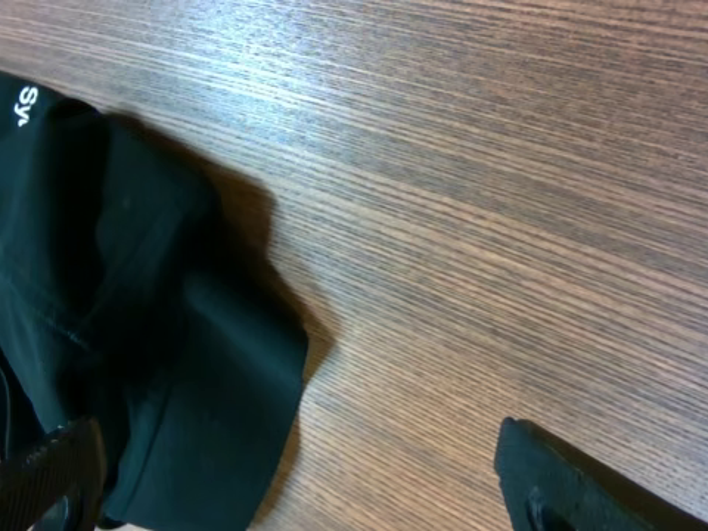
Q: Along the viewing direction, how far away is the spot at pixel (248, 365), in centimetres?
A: 19.9
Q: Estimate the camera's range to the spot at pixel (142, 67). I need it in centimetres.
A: 19.9
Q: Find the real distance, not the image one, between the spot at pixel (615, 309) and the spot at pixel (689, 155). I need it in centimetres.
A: 4.7
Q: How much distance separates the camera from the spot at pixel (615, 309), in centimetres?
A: 15.1
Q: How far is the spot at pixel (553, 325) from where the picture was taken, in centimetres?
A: 15.9
